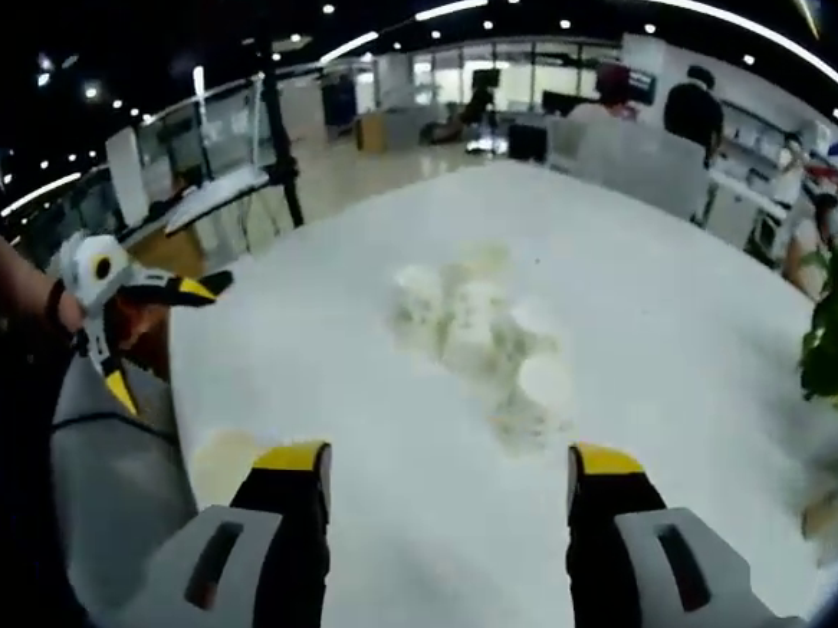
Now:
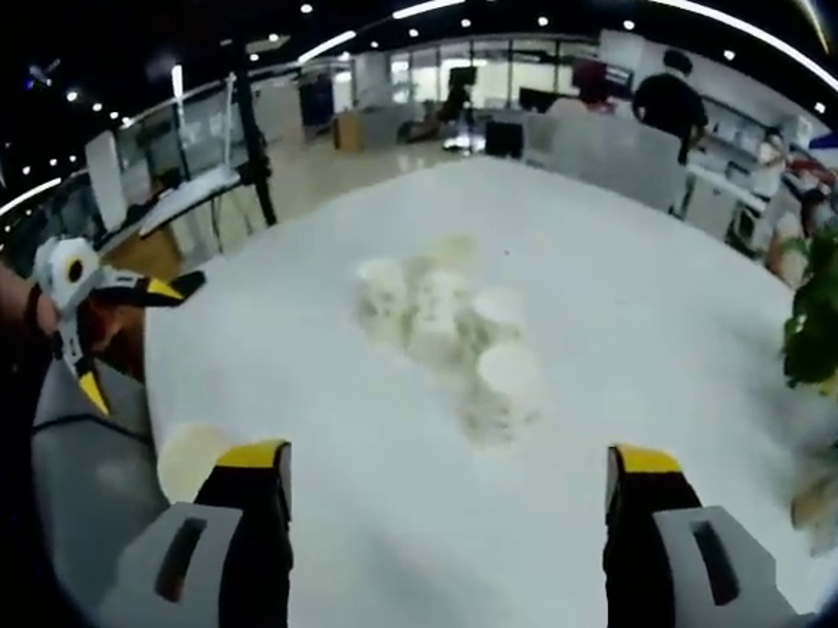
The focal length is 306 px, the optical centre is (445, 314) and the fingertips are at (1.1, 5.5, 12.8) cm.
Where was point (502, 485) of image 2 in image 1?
[532, 491]
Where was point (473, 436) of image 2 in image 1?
[507, 442]
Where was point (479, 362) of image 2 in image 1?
[518, 373]
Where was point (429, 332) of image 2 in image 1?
[464, 341]
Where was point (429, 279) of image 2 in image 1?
[465, 287]
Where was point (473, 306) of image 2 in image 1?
[511, 316]
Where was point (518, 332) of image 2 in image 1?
[555, 343]
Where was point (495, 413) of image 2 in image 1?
[531, 422]
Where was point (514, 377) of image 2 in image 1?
[551, 387]
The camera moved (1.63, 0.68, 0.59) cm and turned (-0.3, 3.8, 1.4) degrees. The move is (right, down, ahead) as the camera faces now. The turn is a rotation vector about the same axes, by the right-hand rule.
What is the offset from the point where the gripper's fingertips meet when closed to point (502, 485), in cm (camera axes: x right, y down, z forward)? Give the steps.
Match in image 1: (532, 491)
Lens distortion: too large to triangulate
Depth ≈ 22.5 cm
Right of the camera ≈ 4.8 cm
Down from the camera ≈ 14.4 cm
Offset = (right, down, depth) - fingertips = (4.8, 14.4, 22.5) - (1.1, 5.5, 12.8) = (3.7, 8.9, 9.7) cm
Is that point where the fingertips would close? no
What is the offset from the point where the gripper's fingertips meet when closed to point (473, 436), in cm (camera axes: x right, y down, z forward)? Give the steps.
Match in image 1: (507, 442)
Lens distortion: too large to triangulate
Depth ≈ 26.3 cm
Right of the camera ≈ 2.6 cm
Down from the camera ≈ 11.2 cm
Offset = (right, down, depth) - fingertips = (2.6, 11.2, 26.3) - (1.1, 5.5, 12.8) = (1.5, 5.7, 13.5) cm
Is that point where the fingertips would close? no
